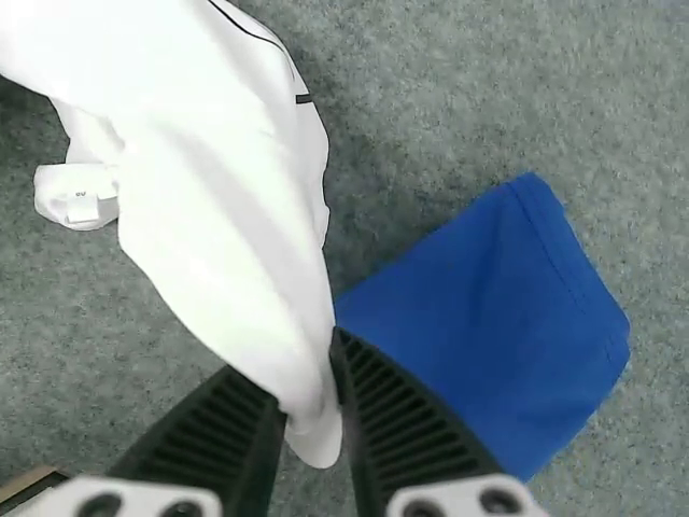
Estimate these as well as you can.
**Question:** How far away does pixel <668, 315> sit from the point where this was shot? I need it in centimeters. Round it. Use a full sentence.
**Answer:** Pixel <668, 315> has a depth from the camera of 37cm.

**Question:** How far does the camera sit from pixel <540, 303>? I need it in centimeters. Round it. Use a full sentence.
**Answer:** The distance from the camera to pixel <540, 303> is 29cm.

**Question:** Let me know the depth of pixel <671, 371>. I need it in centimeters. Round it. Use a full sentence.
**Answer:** Looking through the camera, pixel <671, 371> is about 38cm away.

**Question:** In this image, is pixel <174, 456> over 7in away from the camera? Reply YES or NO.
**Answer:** NO

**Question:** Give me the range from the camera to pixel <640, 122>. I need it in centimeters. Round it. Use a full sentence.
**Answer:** Pixel <640, 122> lies at roughly 36cm from the camera.

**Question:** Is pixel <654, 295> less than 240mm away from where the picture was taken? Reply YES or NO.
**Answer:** NO

